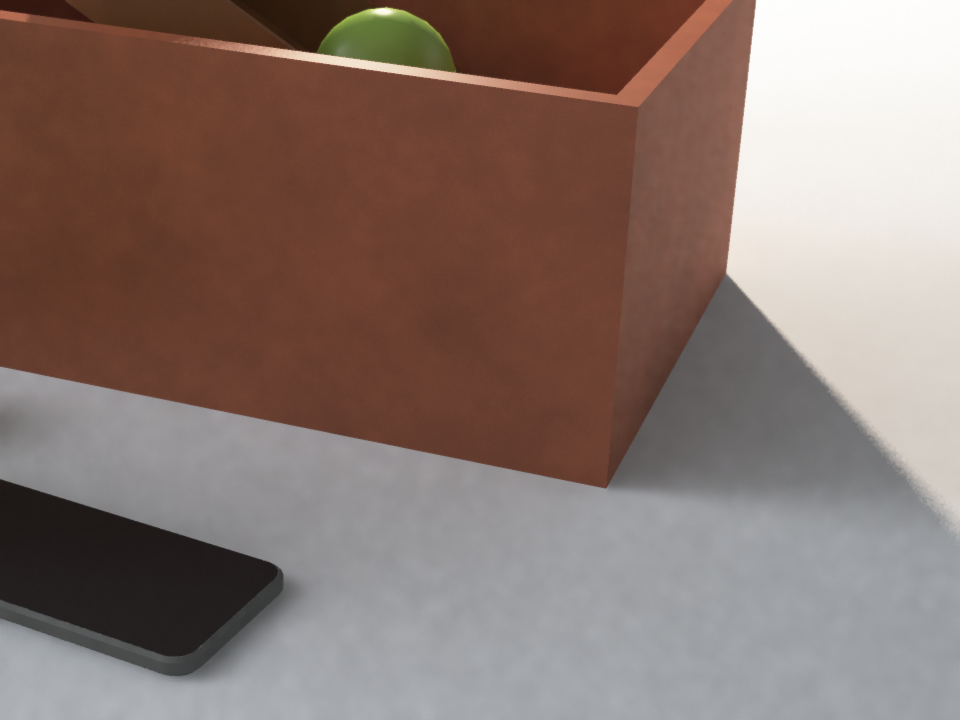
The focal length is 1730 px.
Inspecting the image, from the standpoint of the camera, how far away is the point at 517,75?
0.95 metres

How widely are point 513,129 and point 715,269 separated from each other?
0.873 feet

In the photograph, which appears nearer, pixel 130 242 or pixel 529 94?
pixel 529 94

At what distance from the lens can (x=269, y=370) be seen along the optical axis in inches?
30.54

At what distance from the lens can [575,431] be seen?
73.7 centimetres

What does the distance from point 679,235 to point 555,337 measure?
0.374 feet

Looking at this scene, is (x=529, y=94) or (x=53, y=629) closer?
(x=53, y=629)

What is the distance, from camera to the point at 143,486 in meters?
0.73

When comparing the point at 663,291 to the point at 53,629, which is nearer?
the point at 53,629

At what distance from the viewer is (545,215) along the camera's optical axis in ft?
2.30

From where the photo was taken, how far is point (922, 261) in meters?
0.99

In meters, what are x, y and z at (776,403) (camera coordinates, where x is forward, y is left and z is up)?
(0.824, -0.141, -0.021)

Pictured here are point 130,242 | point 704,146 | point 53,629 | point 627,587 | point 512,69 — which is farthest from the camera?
point 512,69

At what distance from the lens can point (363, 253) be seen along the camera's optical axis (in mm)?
736

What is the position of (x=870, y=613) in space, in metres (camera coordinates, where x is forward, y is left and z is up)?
(0.666, -0.150, -0.097)

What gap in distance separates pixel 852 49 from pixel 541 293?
2.540ft

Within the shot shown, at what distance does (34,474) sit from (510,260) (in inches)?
8.71

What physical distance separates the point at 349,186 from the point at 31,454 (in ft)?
0.59

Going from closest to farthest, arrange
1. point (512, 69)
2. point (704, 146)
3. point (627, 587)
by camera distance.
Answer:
point (627, 587) → point (704, 146) → point (512, 69)

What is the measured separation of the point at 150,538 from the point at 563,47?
390 millimetres

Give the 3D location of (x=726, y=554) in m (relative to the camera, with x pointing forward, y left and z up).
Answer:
(0.700, -0.100, -0.079)

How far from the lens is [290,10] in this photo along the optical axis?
3.059 feet

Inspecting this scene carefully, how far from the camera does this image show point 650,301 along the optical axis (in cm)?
76.5
